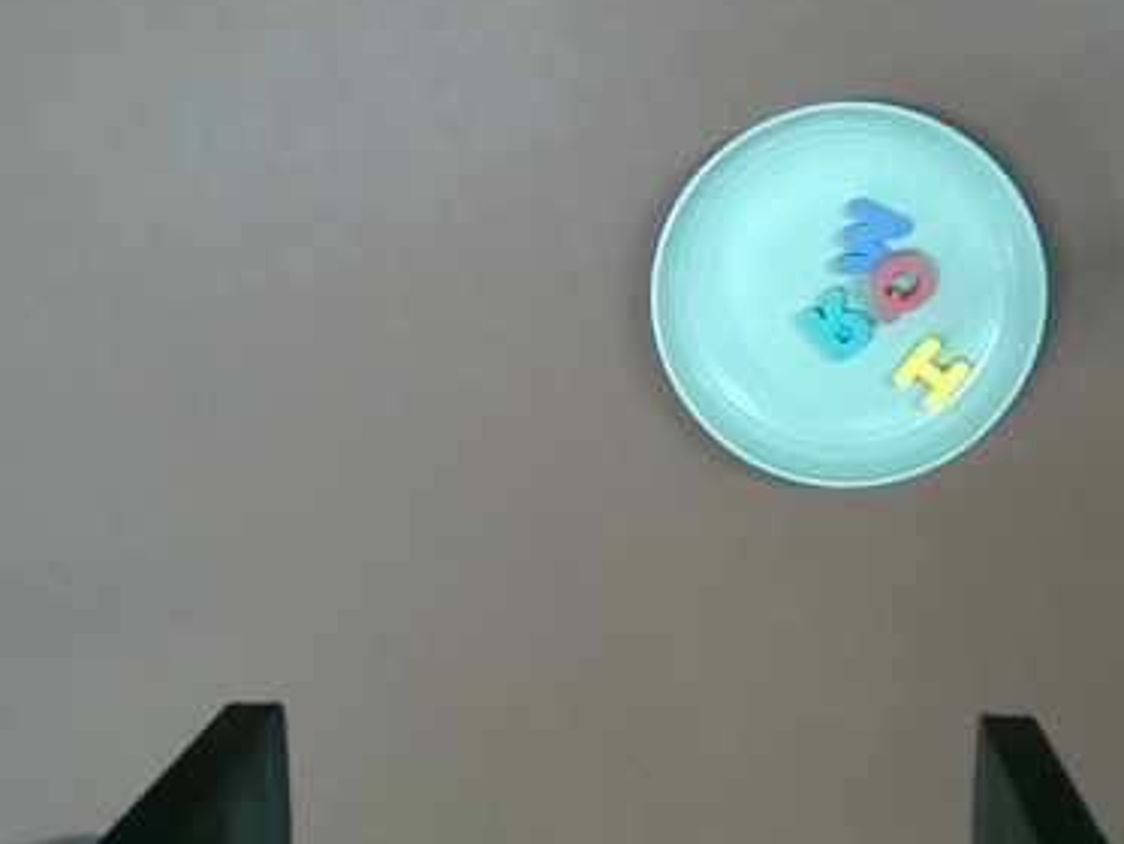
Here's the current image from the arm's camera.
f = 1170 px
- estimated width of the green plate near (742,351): 7.9 in
